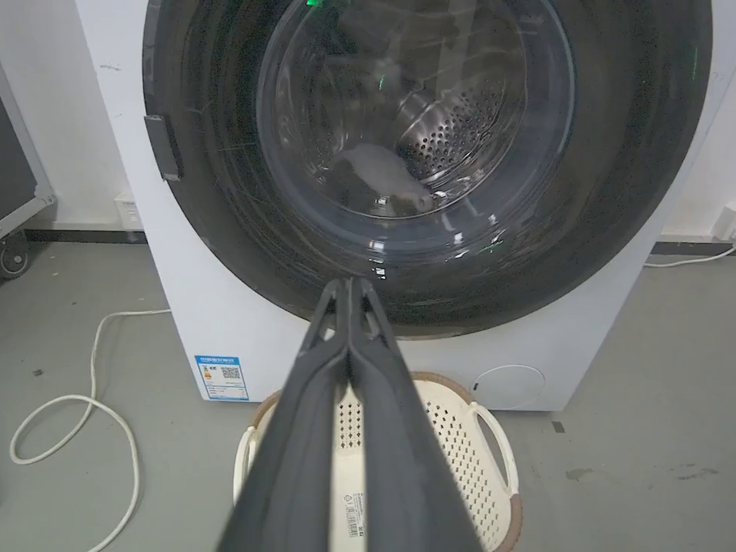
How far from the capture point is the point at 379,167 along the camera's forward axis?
0.44m

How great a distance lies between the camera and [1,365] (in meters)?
0.72

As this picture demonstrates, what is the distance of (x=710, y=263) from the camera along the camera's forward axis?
1.06 m

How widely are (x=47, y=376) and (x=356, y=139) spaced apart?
2.529 ft

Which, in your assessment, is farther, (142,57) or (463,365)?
(463,365)

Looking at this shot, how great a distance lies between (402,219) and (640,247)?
0.28m

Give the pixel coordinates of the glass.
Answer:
[379,169]

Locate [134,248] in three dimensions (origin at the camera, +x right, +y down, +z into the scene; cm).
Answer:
(-70.3, -8.3, 108.9)

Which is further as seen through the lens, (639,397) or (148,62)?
(639,397)

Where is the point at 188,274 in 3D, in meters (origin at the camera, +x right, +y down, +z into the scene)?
(-0.232, -0.001, 0.474)

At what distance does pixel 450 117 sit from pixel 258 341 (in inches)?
15.44

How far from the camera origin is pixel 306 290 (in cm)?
44.2

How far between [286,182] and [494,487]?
0.43 m

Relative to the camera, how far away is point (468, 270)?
1.386ft

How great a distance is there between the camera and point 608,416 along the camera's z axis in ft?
2.19

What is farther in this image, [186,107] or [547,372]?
[547,372]

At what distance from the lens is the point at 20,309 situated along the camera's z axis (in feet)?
2.83

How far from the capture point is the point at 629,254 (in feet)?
1.48
